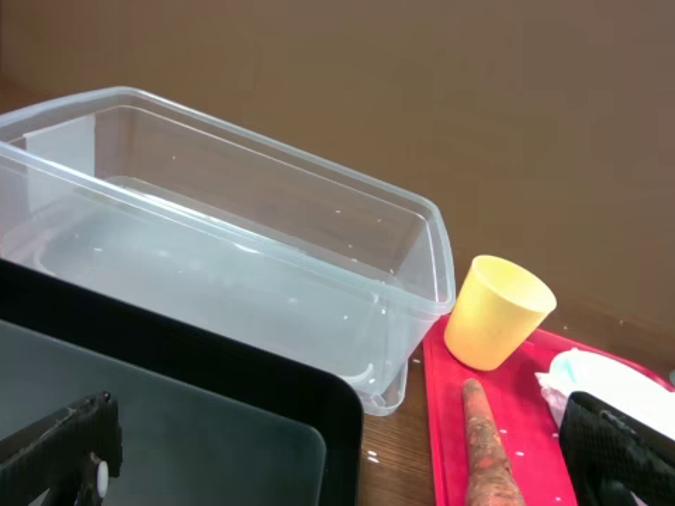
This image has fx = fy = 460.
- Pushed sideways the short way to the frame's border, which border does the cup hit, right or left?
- right
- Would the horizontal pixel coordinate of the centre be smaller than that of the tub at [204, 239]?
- no
